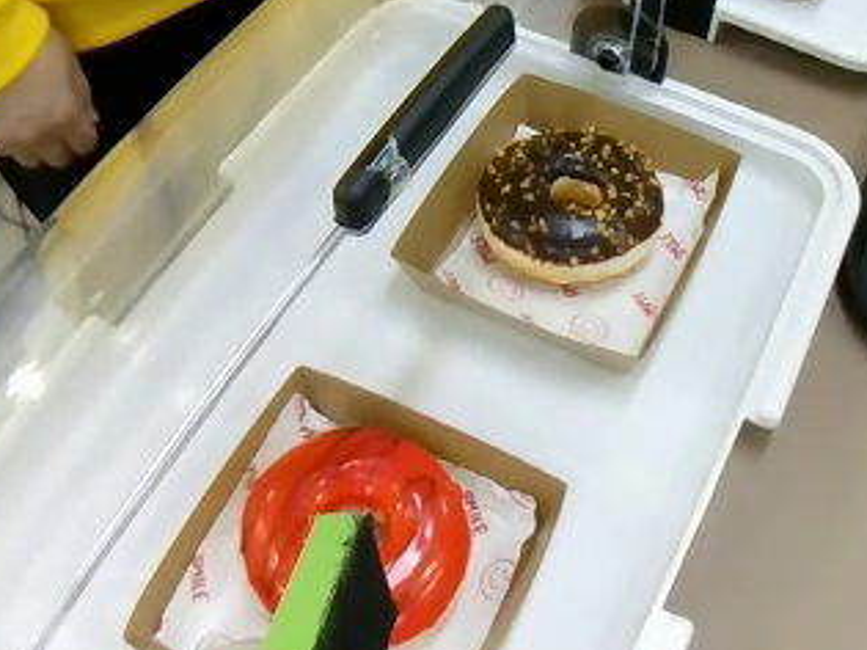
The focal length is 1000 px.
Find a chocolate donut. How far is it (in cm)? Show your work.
Pixel: (568, 194)
Edge pixels: (480, 205), (661, 205)
Span in pixels = 661 - 480 = 181 px
Physical span ~ 9.1 cm
Distance from the camera = focal length * physical span / span in pixels = 1000 * 9.1 / 181 = 50.3 cm
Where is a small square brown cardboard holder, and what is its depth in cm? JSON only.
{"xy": [353, 406], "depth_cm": 41.6}
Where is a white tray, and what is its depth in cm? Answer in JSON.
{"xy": [637, 442], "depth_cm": 44.6}
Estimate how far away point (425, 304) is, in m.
0.48
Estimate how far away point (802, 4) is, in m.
0.64
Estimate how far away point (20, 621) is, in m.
0.23
